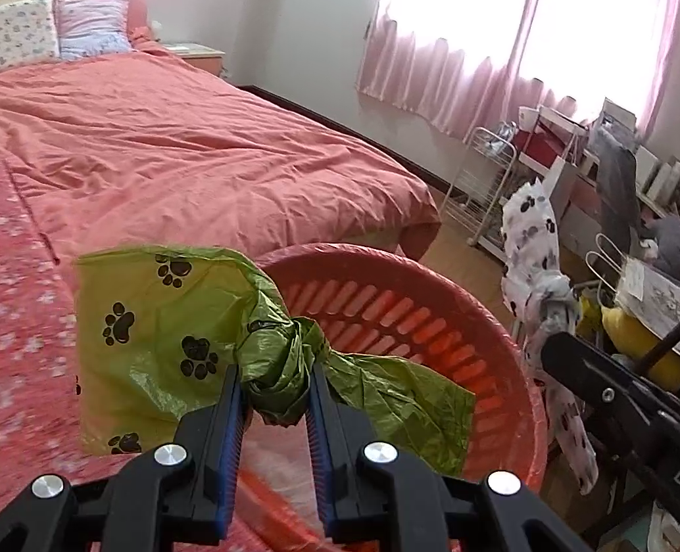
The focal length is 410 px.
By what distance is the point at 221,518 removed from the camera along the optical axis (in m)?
0.063

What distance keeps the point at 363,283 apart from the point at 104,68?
5.722ft

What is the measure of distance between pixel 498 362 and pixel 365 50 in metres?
2.501

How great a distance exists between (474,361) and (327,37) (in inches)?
107.87

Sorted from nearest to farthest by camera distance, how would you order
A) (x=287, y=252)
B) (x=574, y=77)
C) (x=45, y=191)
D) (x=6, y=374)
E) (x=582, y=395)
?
(x=582, y=395), (x=6, y=374), (x=287, y=252), (x=45, y=191), (x=574, y=77)

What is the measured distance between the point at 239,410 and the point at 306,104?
2995 millimetres

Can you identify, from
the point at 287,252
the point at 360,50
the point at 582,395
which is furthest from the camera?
the point at 360,50

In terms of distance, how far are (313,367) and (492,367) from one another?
0.896 feet

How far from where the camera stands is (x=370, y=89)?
242.7 cm

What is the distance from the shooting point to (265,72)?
286.3 centimetres

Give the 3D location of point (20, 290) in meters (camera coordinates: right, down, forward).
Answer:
(-0.209, 0.010, 0.207)

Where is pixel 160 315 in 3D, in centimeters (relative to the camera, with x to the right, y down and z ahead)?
(-6.0, 1.3, 12.6)

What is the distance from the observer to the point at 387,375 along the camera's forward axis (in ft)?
0.485

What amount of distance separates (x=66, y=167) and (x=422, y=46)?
6.890 feet

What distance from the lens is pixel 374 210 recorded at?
102.2 cm

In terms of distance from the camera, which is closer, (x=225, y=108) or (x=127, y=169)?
(x=127, y=169)

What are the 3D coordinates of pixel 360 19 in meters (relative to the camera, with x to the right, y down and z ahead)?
(0.194, -1.678, 2.290)

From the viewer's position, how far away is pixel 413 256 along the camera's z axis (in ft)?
4.553

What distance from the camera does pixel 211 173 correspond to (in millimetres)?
880

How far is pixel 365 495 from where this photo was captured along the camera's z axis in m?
0.071

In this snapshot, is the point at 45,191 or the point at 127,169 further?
the point at 127,169

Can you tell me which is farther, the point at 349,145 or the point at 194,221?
the point at 349,145

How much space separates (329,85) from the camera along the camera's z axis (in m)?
2.629
